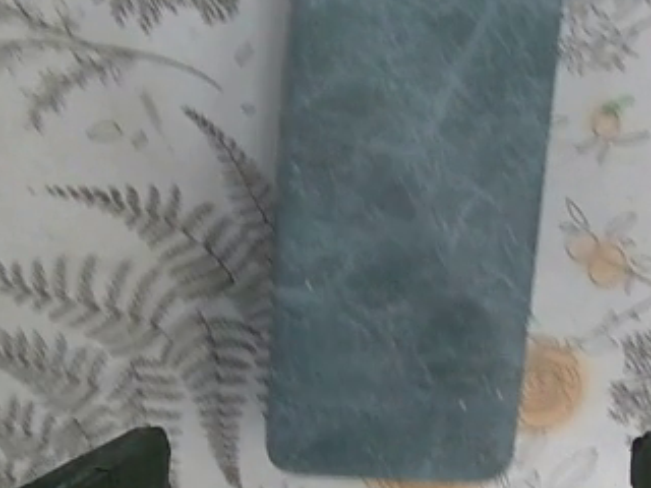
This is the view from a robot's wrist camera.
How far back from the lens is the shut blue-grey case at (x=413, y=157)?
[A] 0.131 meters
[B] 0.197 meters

[B]

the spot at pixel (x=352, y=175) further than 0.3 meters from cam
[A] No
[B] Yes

[A]

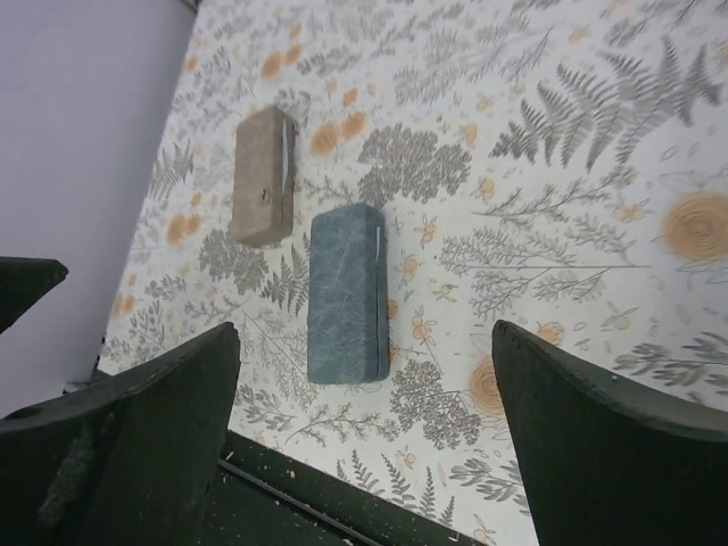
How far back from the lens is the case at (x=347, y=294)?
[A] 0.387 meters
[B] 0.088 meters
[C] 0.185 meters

[A]

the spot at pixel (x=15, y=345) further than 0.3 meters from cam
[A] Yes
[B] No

[A]

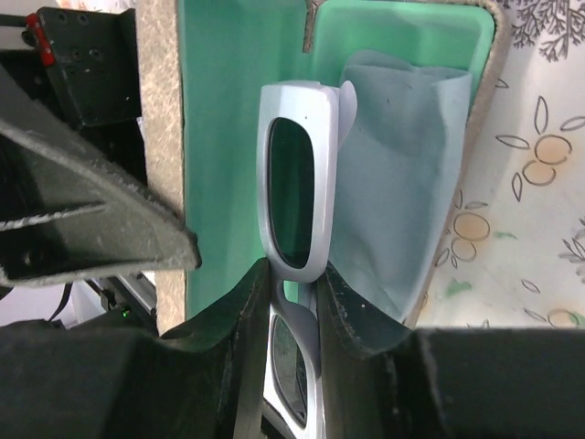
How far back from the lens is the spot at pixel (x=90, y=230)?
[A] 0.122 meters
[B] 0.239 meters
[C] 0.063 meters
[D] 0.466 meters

[A]

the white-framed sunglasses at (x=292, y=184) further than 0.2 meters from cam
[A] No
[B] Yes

[A]

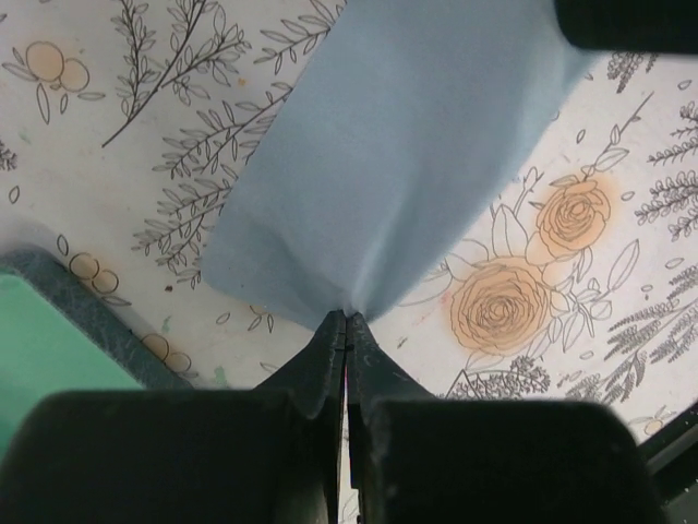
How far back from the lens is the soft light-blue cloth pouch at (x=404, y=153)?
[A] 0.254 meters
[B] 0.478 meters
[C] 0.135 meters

[C]

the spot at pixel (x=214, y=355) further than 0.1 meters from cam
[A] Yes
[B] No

[A]

